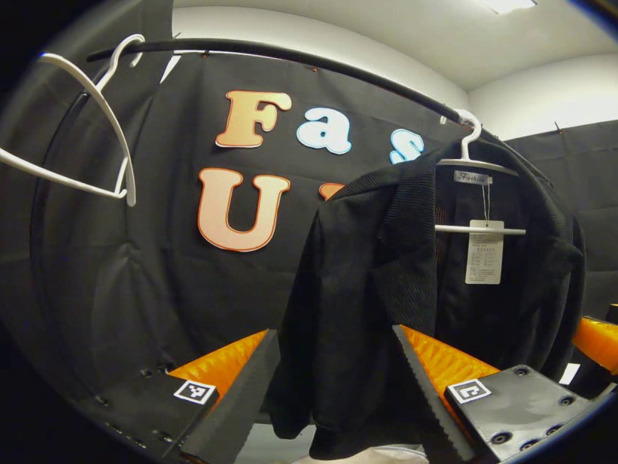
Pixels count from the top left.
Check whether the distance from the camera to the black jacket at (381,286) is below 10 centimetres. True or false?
False

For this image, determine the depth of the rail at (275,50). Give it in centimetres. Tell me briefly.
The rail at (275,50) is at a depth of 18.2 centimetres.

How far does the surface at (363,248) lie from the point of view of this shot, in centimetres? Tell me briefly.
Measured from the camera, the surface at (363,248) is 28.6 centimetres away.

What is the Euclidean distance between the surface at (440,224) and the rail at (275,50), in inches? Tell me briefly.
The distance separating the surface at (440,224) and the rail at (275,50) is roughly 12.2 inches.

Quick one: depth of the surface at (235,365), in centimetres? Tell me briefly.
The depth of the surface at (235,365) is 9.6 centimetres.

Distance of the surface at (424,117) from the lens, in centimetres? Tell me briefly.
Relative to the camera, the surface at (424,117) sits at a depth of 102.4 centimetres.

